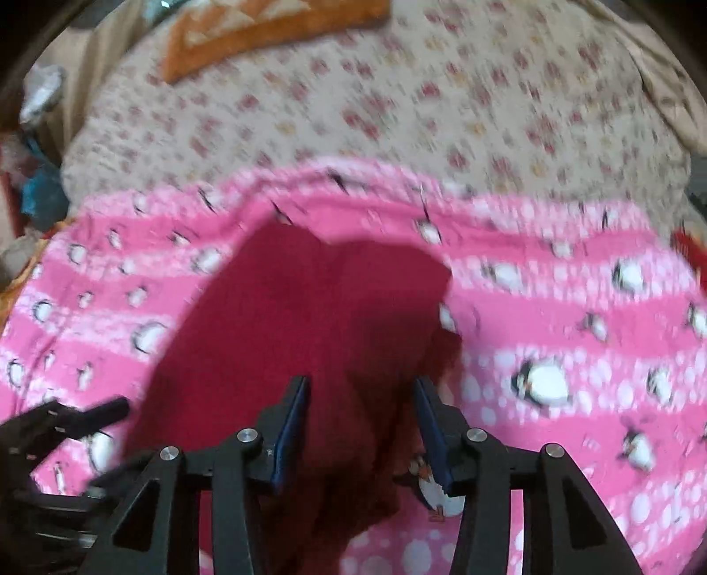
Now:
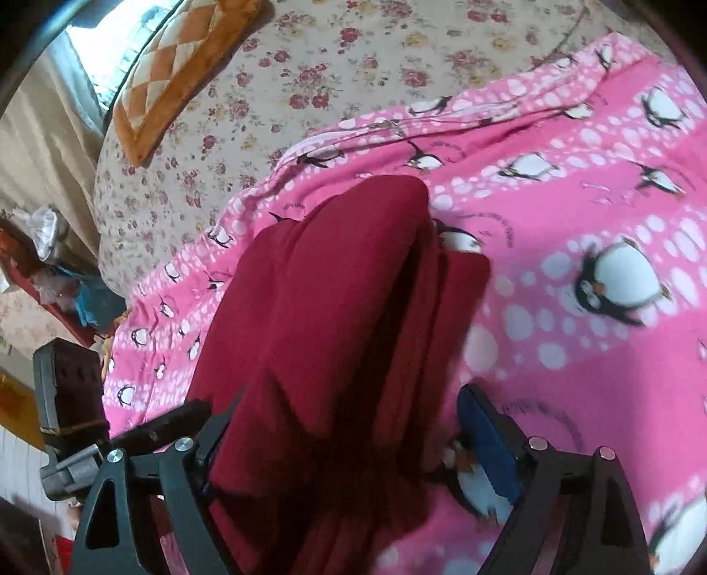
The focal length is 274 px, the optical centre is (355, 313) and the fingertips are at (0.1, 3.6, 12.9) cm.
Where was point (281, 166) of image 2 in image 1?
[311, 170]
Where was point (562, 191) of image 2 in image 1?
[523, 308]
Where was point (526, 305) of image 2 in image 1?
[478, 379]
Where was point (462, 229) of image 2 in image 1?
[445, 304]
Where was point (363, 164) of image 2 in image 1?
[379, 207]
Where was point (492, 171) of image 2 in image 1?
[477, 267]
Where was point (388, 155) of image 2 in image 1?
[402, 211]
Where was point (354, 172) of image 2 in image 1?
[368, 208]
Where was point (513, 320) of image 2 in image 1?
[467, 385]
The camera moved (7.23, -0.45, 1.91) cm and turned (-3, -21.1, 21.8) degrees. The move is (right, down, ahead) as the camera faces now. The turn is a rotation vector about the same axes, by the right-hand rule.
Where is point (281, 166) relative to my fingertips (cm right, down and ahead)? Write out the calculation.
Same point in image 1: (311, 170)
Lens distortion: large, but it mostly cancels out here
With the camera's turn undone = (311, 170) rotated by (3, 21.1, -21.8) degrees = (357, 163)
Shift in x = 357 - 281 = 76 px
Pixels from centre = 357 - 355 = 2 px
Depth = (focal length * move right - pixels from centre * move ahead) / shift = (274 * 7.23 - 2 * 1.91) / 76 = (1981.02 - 3.82) / 76 = 1977.2 / 76 = 26.0 cm
Right of the camera ≈ -8.1 cm
Down from the camera ≈ -16.1 cm
From the fingertips = (right, down, depth) - fingertips = (-8.1, -16.1, 26.0) - (0.1, 3.6, 12.9) = (-8.2, -19.7, 13.1) cm
Between the fingers? no
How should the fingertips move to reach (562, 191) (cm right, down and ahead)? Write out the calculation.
Same point in image 1: (523, 308)
Lens distortion: too large to triangulate
Estimated depth ≈ 13.5 cm
Right of the camera ≈ 14.3 cm
Down from the camera ≈ -8.5 cm
From the fingertips = (right, down, depth) - fingertips = (14.3, -8.5, 13.5) - (0.1, 3.6, 12.9) = (14.2, -12.1, 0.6) cm
Between the fingers? no
